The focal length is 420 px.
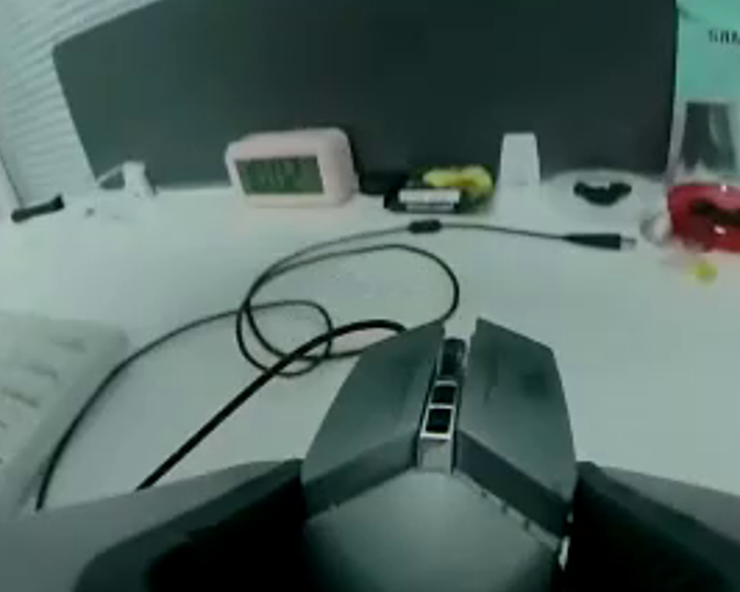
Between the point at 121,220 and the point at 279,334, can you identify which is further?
the point at 121,220

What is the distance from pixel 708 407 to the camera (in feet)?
0.58

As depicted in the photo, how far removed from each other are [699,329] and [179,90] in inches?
23.64

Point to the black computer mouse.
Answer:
[435, 557]

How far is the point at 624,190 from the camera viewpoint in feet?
1.11

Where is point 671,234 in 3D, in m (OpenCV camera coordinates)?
(0.239, -0.045, 0.280)

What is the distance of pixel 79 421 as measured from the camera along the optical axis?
263 millimetres

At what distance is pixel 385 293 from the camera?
12.21 inches

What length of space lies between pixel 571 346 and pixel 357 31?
357 millimetres

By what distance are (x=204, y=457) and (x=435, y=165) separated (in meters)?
0.35

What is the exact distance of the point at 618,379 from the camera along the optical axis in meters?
0.21

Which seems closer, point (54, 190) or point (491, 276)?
point (491, 276)

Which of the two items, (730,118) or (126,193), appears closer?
(730,118)

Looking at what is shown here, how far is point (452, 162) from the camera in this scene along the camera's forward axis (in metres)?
0.42

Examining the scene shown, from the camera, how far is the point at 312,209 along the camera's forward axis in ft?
1.46

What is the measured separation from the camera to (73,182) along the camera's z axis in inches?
28.43

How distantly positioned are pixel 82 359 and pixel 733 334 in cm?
43.6

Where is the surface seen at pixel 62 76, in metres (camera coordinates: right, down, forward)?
(-0.487, -0.321, 0.536)
